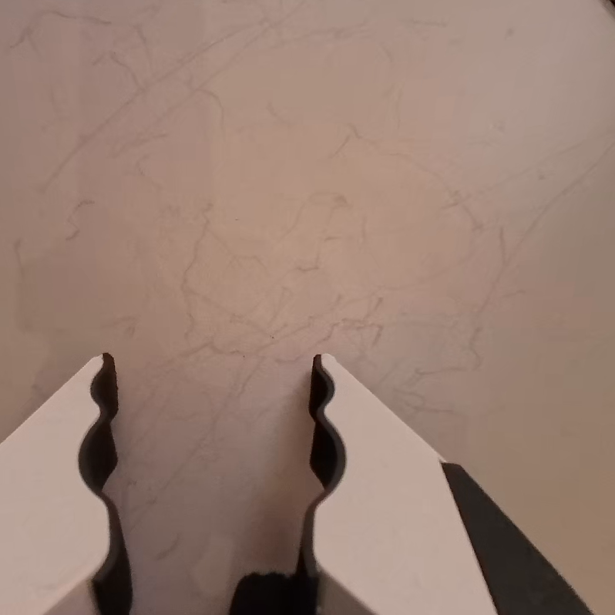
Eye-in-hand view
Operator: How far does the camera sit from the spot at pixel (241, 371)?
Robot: about 15.4 cm
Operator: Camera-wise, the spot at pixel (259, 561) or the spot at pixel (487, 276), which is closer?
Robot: the spot at pixel (259, 561)
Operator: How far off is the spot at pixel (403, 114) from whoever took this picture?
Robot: about 21.1 cm
